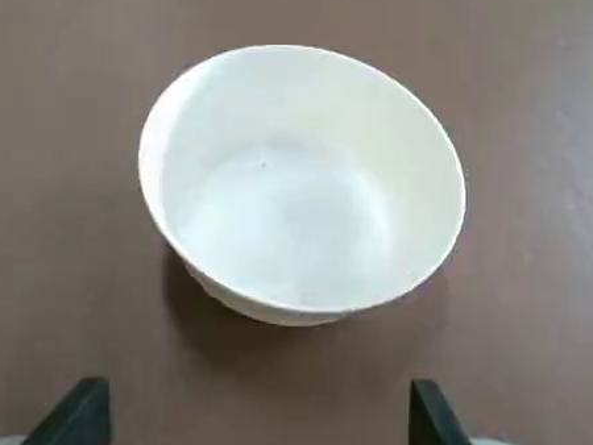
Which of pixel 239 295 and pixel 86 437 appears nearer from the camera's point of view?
pixel 86 437

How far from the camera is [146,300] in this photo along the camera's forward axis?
19.7 cm

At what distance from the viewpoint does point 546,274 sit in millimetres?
236

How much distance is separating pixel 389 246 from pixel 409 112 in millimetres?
59

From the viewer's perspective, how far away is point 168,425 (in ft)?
0.580

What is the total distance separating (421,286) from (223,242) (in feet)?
0.284

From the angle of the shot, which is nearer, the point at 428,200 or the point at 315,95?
the point at 428,200

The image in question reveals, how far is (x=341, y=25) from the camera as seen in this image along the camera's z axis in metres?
0.300

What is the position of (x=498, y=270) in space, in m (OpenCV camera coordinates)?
(0.092, 0.022, 0.233)

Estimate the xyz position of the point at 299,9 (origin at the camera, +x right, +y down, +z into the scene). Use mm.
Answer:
(2, -126, 301)

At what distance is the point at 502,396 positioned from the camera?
20.3cm

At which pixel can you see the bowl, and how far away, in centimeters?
(302,181), 23.5 centimeters

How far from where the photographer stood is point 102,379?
13.6 cm

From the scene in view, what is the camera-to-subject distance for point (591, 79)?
1.034ft

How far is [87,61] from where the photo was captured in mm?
254

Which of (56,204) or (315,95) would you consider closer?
(56,204)

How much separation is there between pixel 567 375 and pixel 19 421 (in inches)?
8.27
